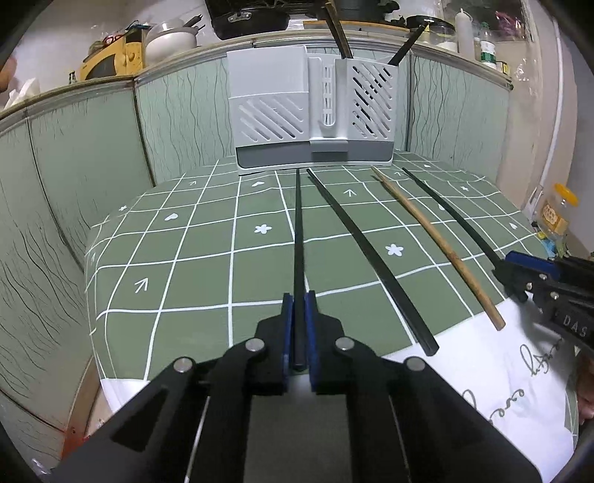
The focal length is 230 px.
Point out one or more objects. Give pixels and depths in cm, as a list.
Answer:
- green checked tablecloth (193, 260): 16.3 cm
- grey utensil holder (312, 112): 26.9 cm

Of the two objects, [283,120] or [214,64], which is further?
[214,64]

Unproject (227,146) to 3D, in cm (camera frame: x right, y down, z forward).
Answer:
(-22.0, -31.6, 65.4)

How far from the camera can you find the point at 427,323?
111mm

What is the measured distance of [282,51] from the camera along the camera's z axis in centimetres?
22.1

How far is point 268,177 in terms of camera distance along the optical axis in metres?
0.28

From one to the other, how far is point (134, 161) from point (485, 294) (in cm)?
92.2

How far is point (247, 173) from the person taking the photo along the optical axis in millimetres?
304

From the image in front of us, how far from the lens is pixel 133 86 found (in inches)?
19.43

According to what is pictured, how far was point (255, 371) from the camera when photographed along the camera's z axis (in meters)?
0.06

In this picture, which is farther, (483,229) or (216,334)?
(483,229)

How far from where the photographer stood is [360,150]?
306 mm

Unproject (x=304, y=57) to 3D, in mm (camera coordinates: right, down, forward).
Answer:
(11, -244, 220)

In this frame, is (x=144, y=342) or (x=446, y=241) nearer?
(x=144, y=342)

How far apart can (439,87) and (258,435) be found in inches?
31.66

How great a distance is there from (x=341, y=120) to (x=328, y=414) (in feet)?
1.06

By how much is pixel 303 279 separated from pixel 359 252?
48 mm

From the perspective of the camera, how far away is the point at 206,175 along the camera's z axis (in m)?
0.32
